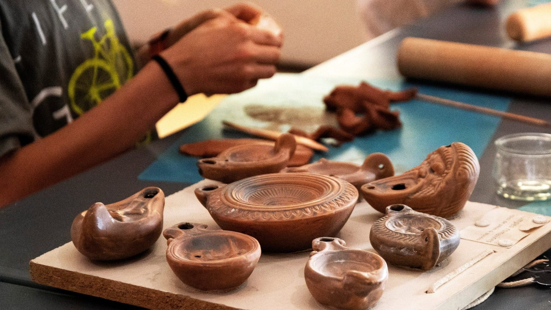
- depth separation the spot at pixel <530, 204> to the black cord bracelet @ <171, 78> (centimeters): 18.8
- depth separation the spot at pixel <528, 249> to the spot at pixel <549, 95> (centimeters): 37.2
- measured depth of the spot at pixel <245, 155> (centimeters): 83.5
